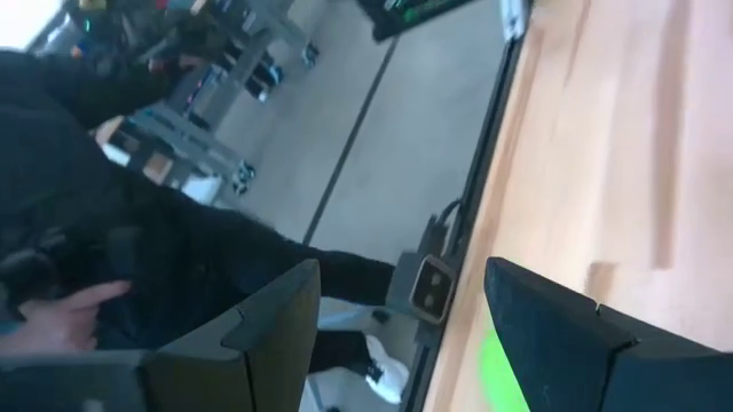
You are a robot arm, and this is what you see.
Ranking the point at x=426, y=52 and the point at x=664, y=95 by depth, the farther comes out as the point at x=426, y=52.
Checking the point at x=621, y=224 against the point at x=285, y=40, the farther from the camera turns out to be the point at x=285, y=40.
The point at x=301, y=87 sits 11.0ft from the camera.
